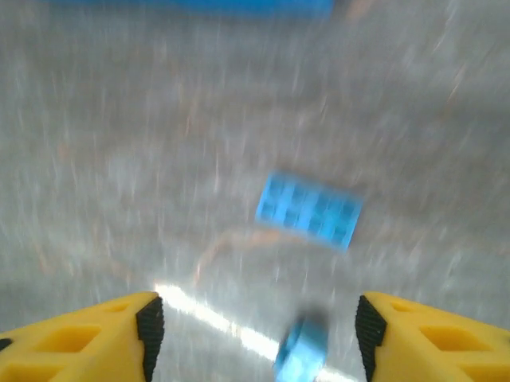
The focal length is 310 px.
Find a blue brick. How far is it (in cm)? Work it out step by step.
Pixel: (323, 212)
Edges: (262, 193), (356, 225)
Size in the image = sqrt((356 - 262)**2 + (225 - 193)**2) = 99 px
Physical size ~ 6.3 cm
Depth = focal length * physical size / size in the image = 310 * 6.3 / 99 = 19.7 cm
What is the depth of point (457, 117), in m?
0.203
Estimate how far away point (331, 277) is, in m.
0.213
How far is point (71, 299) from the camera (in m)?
0.261
